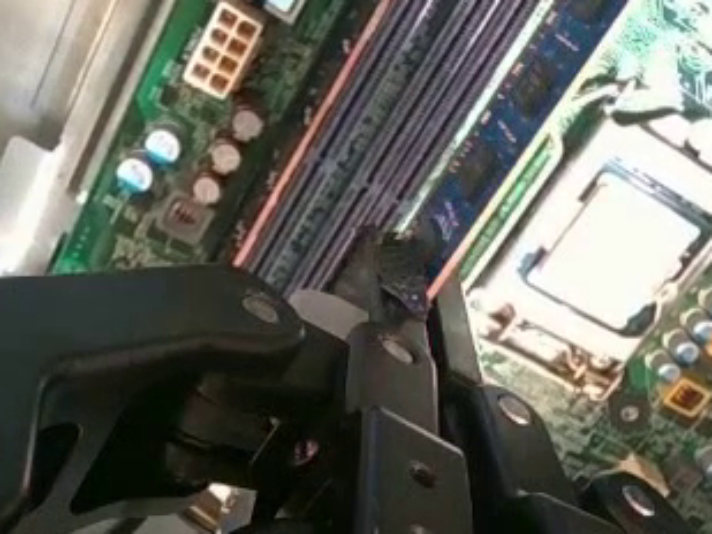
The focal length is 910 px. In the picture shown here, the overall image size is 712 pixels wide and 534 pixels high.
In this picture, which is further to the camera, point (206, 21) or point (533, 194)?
point (533, 194)

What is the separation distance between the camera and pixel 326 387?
11.9 centimetres

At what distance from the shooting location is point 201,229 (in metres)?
0.218

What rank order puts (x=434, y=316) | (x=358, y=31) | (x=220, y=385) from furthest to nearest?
(x=358, y=31) → (x=434, y=316) → (x=220, y=385)

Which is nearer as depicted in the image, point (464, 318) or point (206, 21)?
point (464, 318)

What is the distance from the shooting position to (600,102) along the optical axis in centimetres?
21.4

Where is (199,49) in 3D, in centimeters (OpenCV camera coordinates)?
(-3.3, -4.6, 19.7)

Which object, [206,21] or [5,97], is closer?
[206,21]

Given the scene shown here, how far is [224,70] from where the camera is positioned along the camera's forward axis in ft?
0.655

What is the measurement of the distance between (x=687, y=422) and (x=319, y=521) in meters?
0.194

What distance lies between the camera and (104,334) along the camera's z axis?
0.091 m

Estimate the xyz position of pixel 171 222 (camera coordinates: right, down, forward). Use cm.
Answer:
(-4.4, -1.0, 21.8)

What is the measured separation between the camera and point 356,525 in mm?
81

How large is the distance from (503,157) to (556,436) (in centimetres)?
12.6

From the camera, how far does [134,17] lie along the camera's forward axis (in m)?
0.216

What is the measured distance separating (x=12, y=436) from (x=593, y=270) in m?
0.179

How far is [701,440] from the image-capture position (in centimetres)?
25.8

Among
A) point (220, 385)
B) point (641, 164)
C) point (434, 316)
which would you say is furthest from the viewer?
point (641, 164)

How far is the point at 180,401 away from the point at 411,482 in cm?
3.0

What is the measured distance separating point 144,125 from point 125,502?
0.423 ft

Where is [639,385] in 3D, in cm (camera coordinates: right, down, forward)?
(7.8, 3.3, 24.9)

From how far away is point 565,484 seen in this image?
0.380 feet
